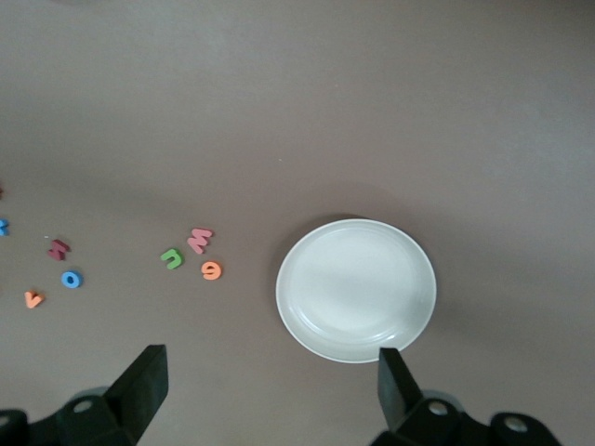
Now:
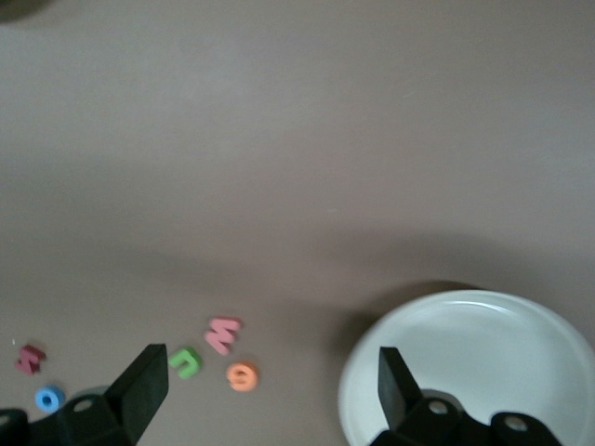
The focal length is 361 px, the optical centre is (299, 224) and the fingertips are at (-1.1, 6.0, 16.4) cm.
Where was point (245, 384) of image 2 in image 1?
[213, 274]
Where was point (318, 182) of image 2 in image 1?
[271, 139]
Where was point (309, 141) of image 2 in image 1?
[267, 110]
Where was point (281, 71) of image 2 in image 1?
[252, 58]
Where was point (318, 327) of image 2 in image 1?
[265, 239]
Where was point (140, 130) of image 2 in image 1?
[149, 90]
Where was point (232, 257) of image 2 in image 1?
[210, 188]
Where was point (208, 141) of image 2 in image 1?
[197, 103]
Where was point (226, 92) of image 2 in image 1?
[213, 69]
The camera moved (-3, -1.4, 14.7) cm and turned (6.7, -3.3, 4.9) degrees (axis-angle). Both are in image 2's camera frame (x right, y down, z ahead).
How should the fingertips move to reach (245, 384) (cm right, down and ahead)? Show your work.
Same point in image 1: (213, 274)
Lens distortion: small
With the camera's turn undone = (213, 274) rotated by (-6.7, 3.3, -4.9) degrees = (239, 323)
Parallax in y = 323 - 384 = -61 px
Pixels from centre = 323 - 224 = 99 px
Depth = (focal length · move down - pixels from centre · move ahead) / parallax = (361 · (-1.4) - 99 · 14.7) / (-61) = (-505.4 - 1455.3) / (-61) = -1960.7 / (-61) = 32.1 cm
Right of the camera = (x - centre x) · depth / focal length = (245 - 299) · 32.1 / 361 = -4.8 cm
Down from the camera = (y - centre y) · depth / focal length = (384 - 224) · 32.1 / 361 = 14.2 cm
Offset = (right, down, depth) - fingertips = (-4.8, 14.2, 32.1) - (-1.1, 6.0, 16.4) = (-3.7, 8.2, 15.7) cm
Would closing now pinch that exact spot? no
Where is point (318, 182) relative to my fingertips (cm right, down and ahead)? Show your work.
Same point in image 1: (271, 139)
Lens distortion: small
With the camera's turn undone = (271, 139) rotated by (-6.7, 3.3, -4.9) degrees = (287, 184)
Parallax in x = 287 - 318 = -31 px
Pixels from centre = 287 - 299 = -12 px
Depth = (focal length · move right - pixels from centre · move ahead) / parallax = (361 · (-3) - (-12) · 14.7) / (-31) = (-1083 - (-176.4)) / (-31) = -906.6 / (-31) = 29.2 cm
Right of the camera = (x - centre x) · depth / focal length = (318 - 299) · 29.2 / 361 = 1.5 cm
Down from the camera = (y - centre y) · depth / focal length = (182 - 224) · 29.2 / 361 = -3.4 cm
Offset = (right, down, depth) - fingertips = (1.5, -3.4, 29.2) - (-1.1, 6.0, 16.4) = (2.6, -9.4, 12.8) cm
Would closing now pinch that exact spot? no
